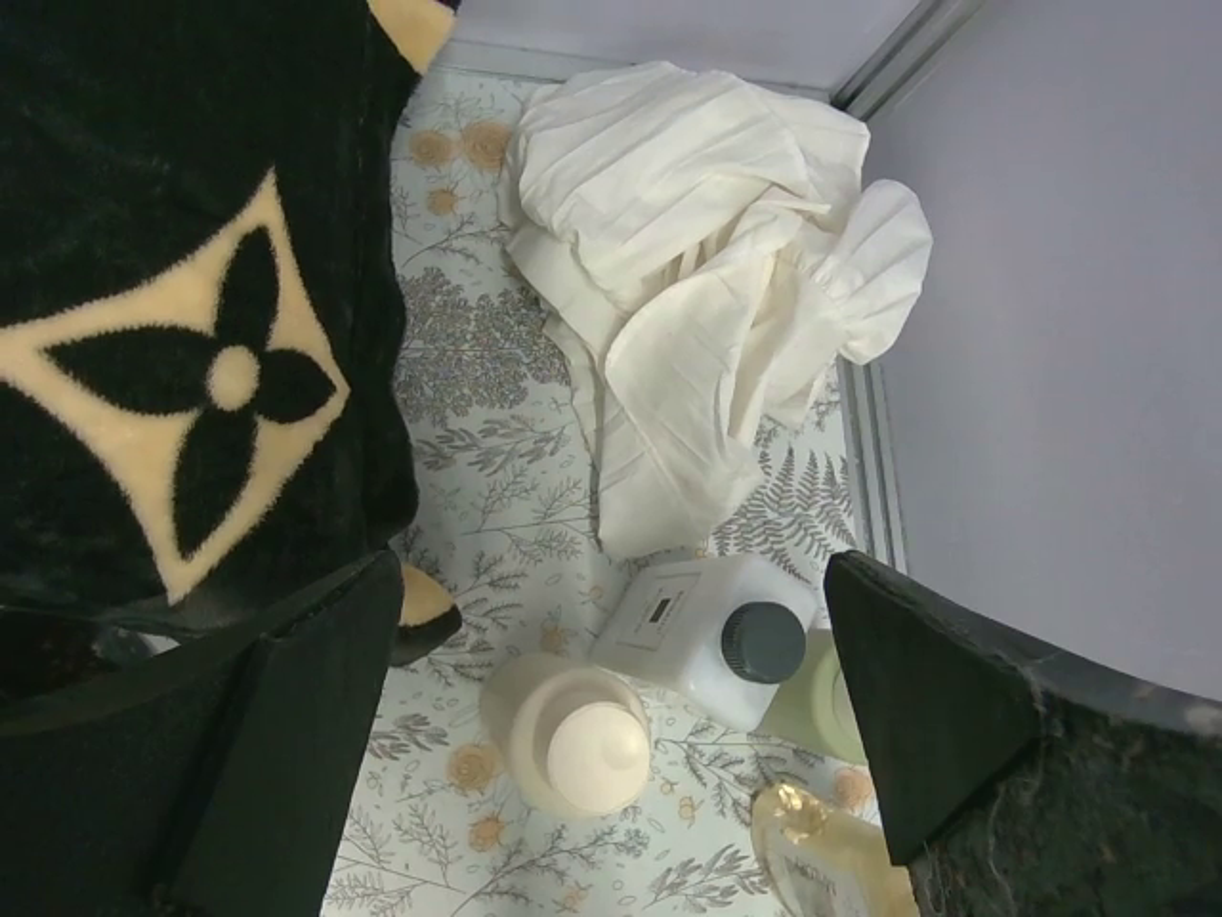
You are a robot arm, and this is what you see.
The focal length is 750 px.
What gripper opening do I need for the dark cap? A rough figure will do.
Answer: About 4 cm
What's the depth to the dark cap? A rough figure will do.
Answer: About 32 cm
